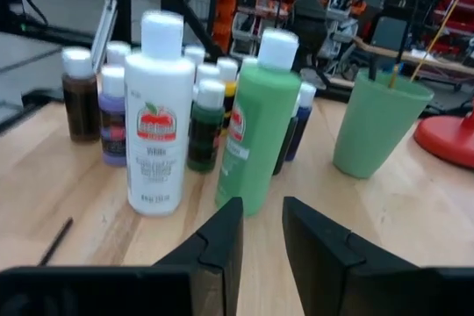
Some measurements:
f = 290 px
If the green cup were pushed toward the left edge of the photo, would it get horizontally farther from the green bottle near (269, 83)? -> No.
If you flipped this picture across its vertical axis, on which side of the green bottle near (269, 83) would the green cup be: right or left? -> Left.
